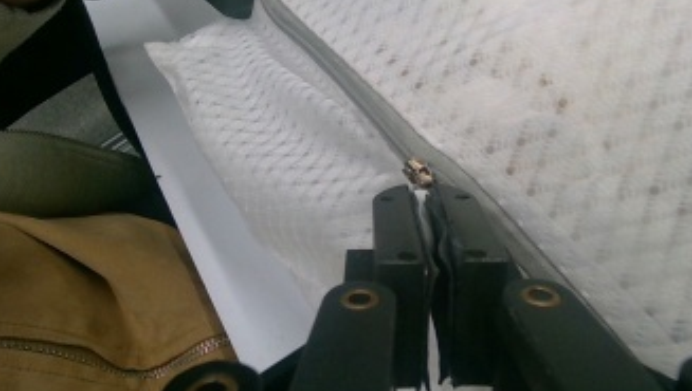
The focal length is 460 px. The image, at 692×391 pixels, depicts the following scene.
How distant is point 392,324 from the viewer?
0.207ft

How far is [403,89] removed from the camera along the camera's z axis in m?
0.14

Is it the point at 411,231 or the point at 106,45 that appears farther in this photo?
the point at 106,45

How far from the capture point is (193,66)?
199 millimetres

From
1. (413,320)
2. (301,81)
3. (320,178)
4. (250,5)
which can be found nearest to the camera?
(413,320)

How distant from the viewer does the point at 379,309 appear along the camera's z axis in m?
0.07

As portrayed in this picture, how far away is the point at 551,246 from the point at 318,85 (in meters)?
0.10

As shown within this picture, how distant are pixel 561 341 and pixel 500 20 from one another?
0.11 metres

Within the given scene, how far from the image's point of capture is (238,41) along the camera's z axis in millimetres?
208

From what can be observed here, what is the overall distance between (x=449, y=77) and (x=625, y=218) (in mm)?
64

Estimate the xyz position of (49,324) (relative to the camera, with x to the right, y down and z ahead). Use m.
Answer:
(-0.146, 0.064, 0.238)

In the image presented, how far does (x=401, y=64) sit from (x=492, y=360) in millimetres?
101

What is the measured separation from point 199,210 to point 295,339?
9.2 centimetres

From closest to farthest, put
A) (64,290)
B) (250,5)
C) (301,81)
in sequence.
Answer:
(301,81) < (250,5) < (64,290)

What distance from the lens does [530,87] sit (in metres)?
0.12

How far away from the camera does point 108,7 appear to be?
376 mm

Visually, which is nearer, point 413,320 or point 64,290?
point 413,320

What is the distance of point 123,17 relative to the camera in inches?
14.30

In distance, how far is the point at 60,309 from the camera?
246 mm

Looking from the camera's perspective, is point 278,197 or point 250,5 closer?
point 278,197

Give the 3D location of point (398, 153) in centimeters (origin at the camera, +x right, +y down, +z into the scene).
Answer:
(1.6, -1.3, 13.6)

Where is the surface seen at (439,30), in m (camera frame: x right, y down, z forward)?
(0.030, -0.053, 0.147)

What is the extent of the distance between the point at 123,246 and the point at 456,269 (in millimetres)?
246
